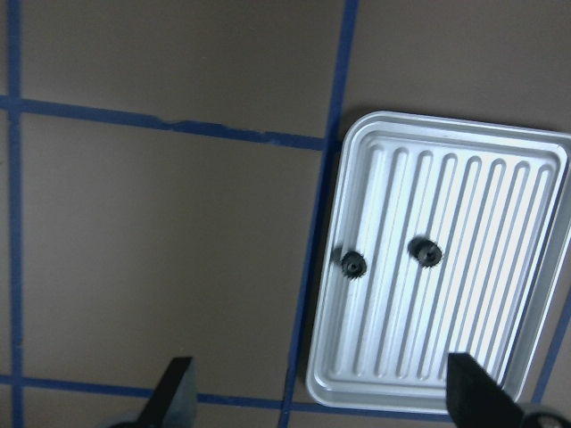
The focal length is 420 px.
> In a per-half count of items, which half's total, left or right, does the ribbed silver tray near 475,187 not add to?
left
> If someone blew on the ribbed silver tray near 475,187 from the side facing away from the middle of the photo, which way would it drift in the image, left or right?
left
> When the gripper slides sideways to push the small dark toothed gear near 353,265, which side of the gripper trails, right or left, from the camera's view?
left
